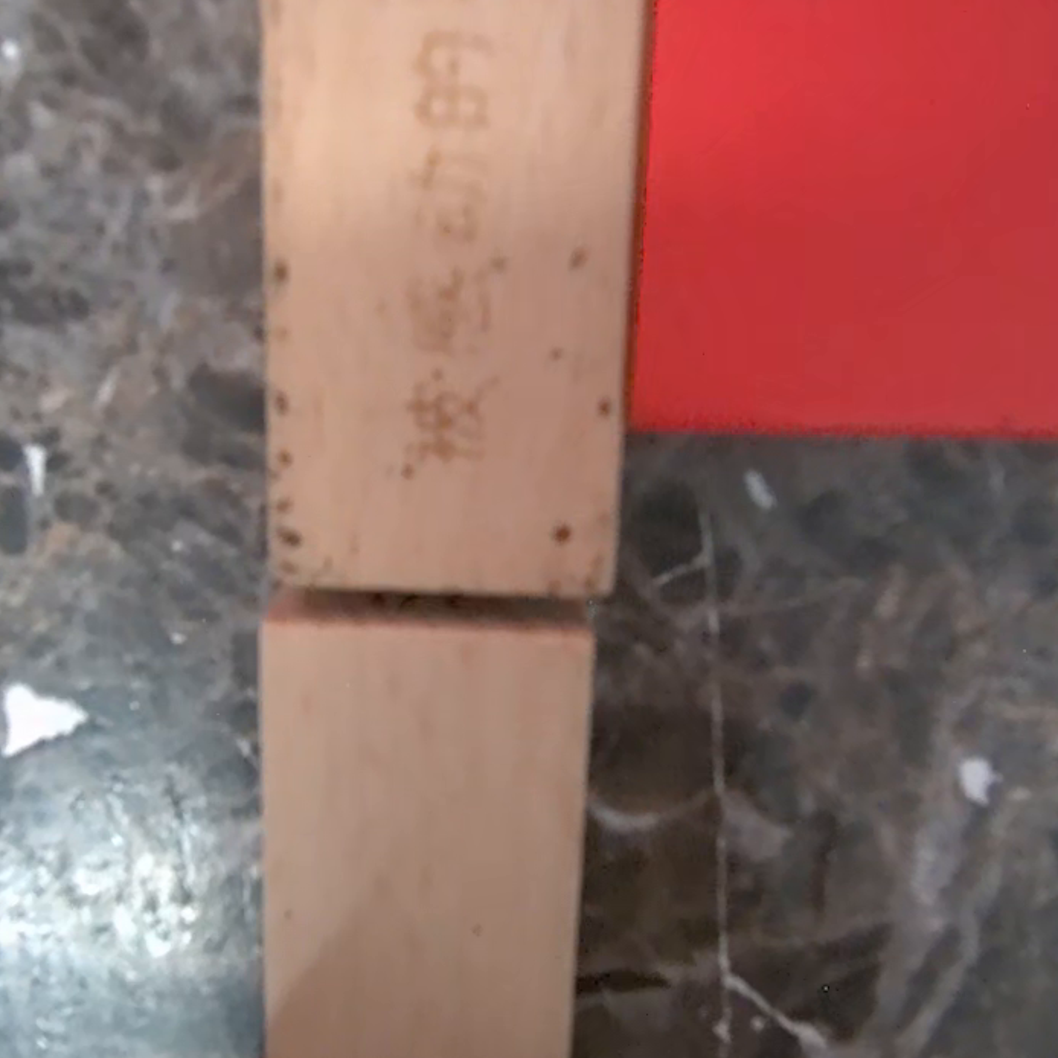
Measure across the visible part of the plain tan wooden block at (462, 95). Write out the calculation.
Physical span ≈ 2.4 cm
Endpoints: (264, 95), (639, 95)
Span in pixels = 639 − 264 = 375 px
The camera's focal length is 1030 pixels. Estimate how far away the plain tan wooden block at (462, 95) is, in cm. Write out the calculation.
Distance = focal length × physical span ÷ span in pixels = 1030 × 2.4 ÷ 375 = 6.6 cm
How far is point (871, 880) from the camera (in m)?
0.091
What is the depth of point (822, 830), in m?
0.090
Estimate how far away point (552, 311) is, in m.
0.069
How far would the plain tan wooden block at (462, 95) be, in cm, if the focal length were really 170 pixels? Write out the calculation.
Distance = focal length × physical span ÷ span in pixels = 170 × 2.4 ÷ 375 = 1.1 cm
